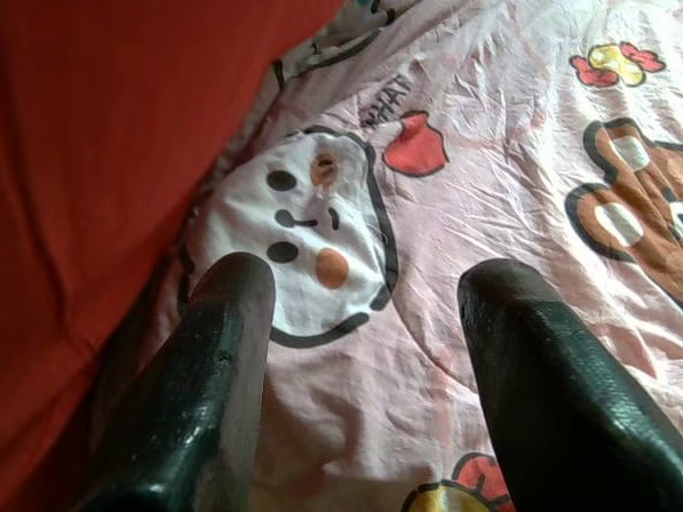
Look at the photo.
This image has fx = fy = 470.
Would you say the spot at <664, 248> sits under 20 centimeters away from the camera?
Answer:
nope
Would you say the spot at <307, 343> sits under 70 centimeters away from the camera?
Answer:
yep
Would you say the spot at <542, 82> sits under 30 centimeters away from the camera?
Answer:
nope
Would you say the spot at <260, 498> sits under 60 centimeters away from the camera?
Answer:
yep
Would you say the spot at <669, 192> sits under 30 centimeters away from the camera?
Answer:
nope
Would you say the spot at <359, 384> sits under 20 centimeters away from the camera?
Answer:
nope
